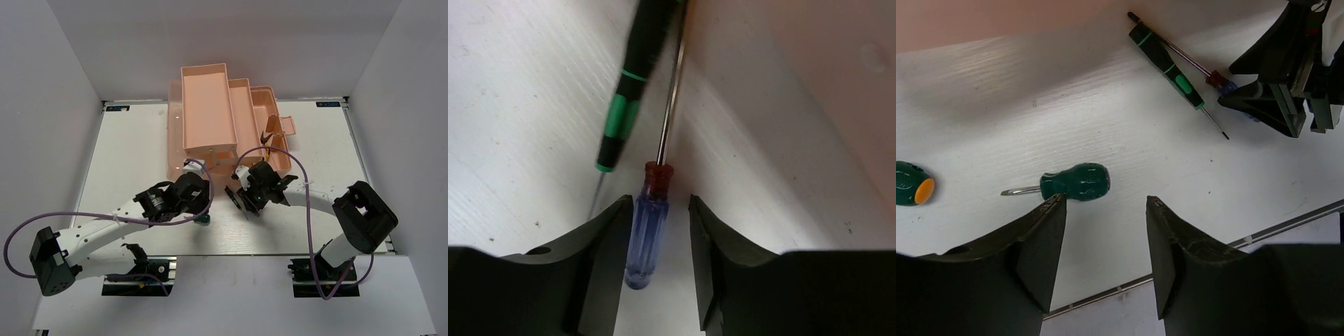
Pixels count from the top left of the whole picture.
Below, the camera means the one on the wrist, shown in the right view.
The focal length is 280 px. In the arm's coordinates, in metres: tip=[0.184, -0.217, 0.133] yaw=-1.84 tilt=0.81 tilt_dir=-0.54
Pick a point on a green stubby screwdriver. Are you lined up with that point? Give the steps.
Green stubby screwdriver: at (1074, 183)
Spot straight below the gripper: (1080, 178)
Gap right in the picture ≈ -0.005 m
Gap up in the picture ≈ -0.004 m
Picture right, in the arm's axes = (cos(yaw), sin(yaw)) = (cos(-1.84), sin(-1.84)) = (-0.266, -0.964)
Picture up, in the arm's axes = (-sin(yaw), cos(yaw)) = (0.964, -0.266)
Move = gap right · picture right + gap up · picture up = -0.005 · (-0.266, -0.964) + (-0.004) · (0.964, -0.266) = (-0.003, 0.006) m
Goal = tip + move = (0.184, -0.217) + (-0.003, 0.006) = (0.181, -0.211) m
Length of the move = √((-0.003)² + 0.006²) = 0.007 m
Lined up (within 0.02 m)? 0.007 < 0.02, so yes
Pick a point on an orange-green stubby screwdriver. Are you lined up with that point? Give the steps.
Orange-green stubby screwdriver: at (911, 183)
Spot straight below the gripper: (1080, 178)
Gap right in the picture ≈ -0.130 m
Gap up in the picture ≈ 0.000 m
Picture right, in the arm's axes = (cos(yaw), sin(yaw)) = (cos(-1.84), sin(-1.84)) = (-0.266, -0.964)
Picture up, in the arm's axes = (-sin(yaw), cos(yaw)) = (0.964, -0.266)
Move = gap right · picture right + gap up · picture up = -0.130 · (-0.266, -0.964) + 0.000 · (0.964, -0.266) = (0.035, 0.125) m
Goal = tip + move = (0.184, -0.217) + (0.035, 0.125) = (0.219, -0.092) m
Length of the move = √(0.035² + 0.125²) = 0.130 m
Lined up (within 0.02 m)? 0.130 ≥ 0.02, so no
